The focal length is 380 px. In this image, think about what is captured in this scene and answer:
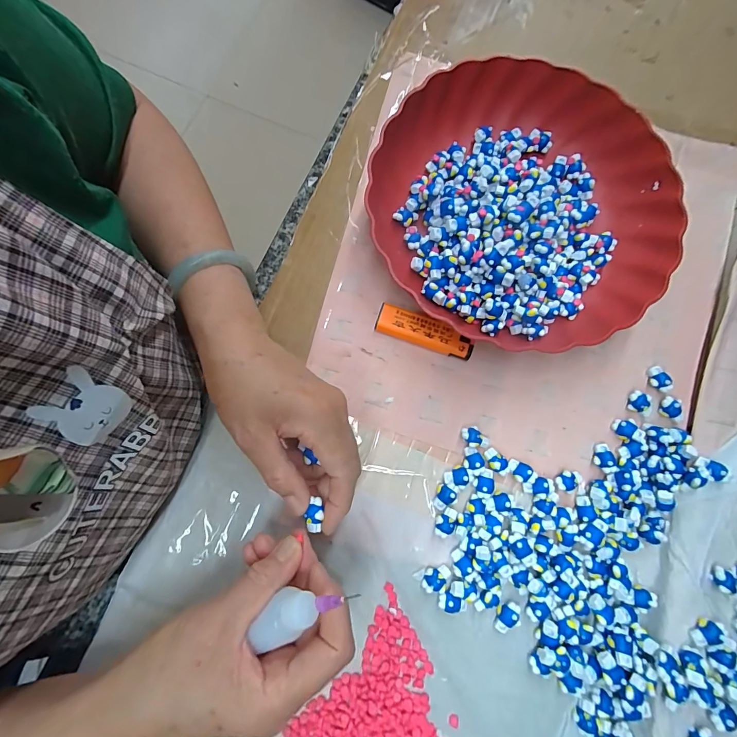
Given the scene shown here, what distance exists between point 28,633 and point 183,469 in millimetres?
113

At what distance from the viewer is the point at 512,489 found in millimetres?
300

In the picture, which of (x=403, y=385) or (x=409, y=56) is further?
(x=409, y=56)

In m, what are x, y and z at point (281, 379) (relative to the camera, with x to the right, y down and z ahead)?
(-0.052, 0.007, 0.230)

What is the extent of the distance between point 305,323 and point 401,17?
0.335 meters

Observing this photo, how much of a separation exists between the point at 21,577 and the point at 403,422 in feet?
0.775

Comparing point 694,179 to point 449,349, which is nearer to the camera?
point 449,349

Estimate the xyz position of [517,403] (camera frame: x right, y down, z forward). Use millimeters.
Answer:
(122, 28, 312)

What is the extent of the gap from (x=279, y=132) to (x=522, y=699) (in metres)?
1.918

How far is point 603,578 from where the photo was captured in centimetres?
27.9

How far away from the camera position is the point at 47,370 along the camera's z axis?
173mm

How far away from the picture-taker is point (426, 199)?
12.57 inches

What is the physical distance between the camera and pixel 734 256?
33.6 cm

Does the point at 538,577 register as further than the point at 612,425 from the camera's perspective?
No

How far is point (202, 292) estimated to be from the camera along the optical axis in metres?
0.253

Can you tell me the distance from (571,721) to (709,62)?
61.1 cm

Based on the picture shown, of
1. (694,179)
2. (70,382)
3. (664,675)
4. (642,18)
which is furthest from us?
(642,18)

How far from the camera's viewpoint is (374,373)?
0.309m

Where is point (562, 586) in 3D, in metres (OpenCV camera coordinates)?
(0.138, 0.156, 0.271)

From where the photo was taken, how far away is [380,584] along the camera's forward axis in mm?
279

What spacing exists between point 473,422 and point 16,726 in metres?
0.317

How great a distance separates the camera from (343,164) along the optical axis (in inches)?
13.71

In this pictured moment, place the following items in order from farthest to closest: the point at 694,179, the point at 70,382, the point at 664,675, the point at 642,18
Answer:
the point at 642,18 > the point at 694,179 > the point at 664,675 > the point at 70,382
